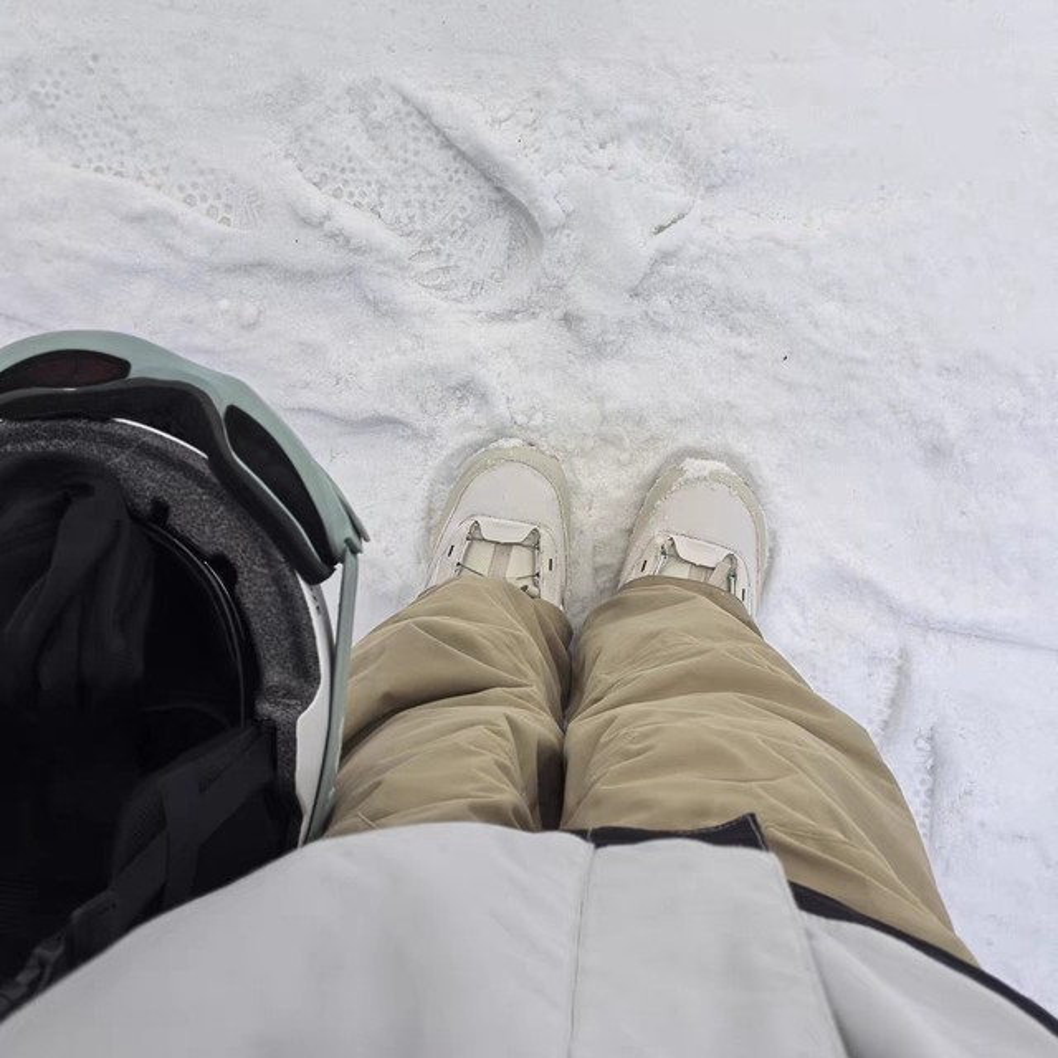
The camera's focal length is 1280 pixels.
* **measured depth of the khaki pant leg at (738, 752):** 82.5 cm
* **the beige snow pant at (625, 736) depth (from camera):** 86.6 cm
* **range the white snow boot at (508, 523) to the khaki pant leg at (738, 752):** 40.0 cm
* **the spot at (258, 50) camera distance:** 108.6 cm
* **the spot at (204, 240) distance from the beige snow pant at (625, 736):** 57.1 cm
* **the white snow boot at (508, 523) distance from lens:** 116.3 cm
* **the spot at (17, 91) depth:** 109.1 cm
